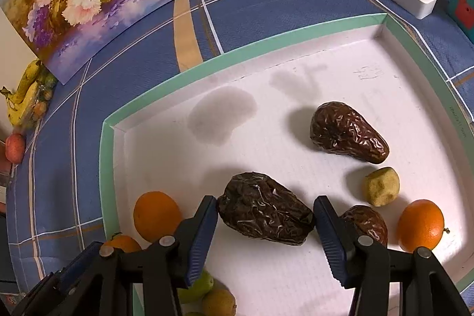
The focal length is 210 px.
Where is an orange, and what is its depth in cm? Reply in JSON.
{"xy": [156, 214], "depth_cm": 12.2}
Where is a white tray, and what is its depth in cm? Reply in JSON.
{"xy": [234, 113], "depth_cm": 16.7}
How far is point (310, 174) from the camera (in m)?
0.142
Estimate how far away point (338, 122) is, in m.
0.118
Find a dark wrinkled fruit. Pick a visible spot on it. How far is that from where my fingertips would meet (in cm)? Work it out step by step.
Where the fingertips would meet: at (265, 204), depth ~ 12.9 cm
Dark wrinkled fruit: at (256, 205), depth ~ 10.6 cm
Ahead = object depth - fingertip depth = 10.6 - 12.9 = -2.3 cm
Right of the fingertips ~ -0.5 cm
Down from the fingertips ~ -0.6 cm
Total distance = sqrt(ahead**2 + right**2 + down**2) = sqrt((-2.3)**2 + (-0.5)**2 + (-0.6)**2) = 2.4 cm
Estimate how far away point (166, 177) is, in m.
0.161
